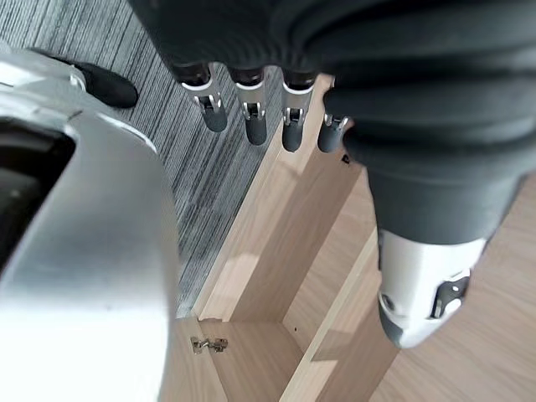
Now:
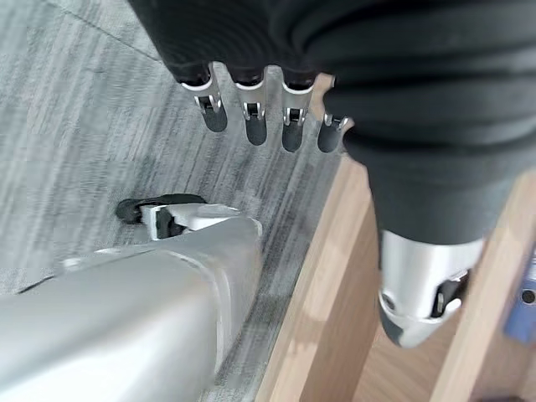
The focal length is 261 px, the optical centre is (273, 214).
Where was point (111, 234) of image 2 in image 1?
hidden
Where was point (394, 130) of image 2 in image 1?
on the gripper
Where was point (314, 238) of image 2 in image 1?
[263, 158]
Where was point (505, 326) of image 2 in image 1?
hidden
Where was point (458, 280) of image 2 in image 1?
on the gripper
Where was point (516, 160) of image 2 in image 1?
on the gripper
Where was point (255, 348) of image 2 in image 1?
[194, 260]
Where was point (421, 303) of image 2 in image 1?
on the gripper
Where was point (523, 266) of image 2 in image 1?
hidden
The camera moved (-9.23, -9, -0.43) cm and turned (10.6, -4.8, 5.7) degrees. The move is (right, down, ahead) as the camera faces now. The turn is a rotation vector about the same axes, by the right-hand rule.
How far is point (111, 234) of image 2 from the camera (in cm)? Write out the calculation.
Match in image 1: hidden, so can't triangulate
Depth ≈ 55.7 cm
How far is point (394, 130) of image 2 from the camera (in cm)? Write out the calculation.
Match in image 1: it moves with the camera, so can't triangulate
Depth ≈ 5.2 cm
